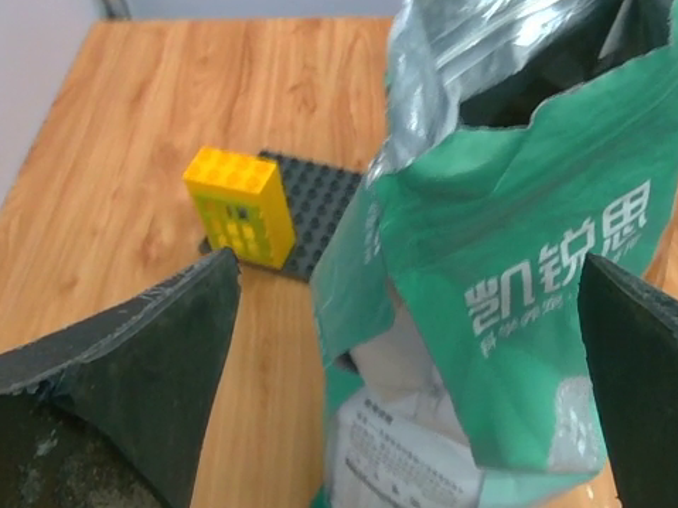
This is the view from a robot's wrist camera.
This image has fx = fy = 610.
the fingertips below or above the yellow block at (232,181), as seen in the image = Below.
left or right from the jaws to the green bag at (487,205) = Right.
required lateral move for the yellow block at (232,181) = Left.
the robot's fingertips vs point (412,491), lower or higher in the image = Higher.
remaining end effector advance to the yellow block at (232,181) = 21 cm.
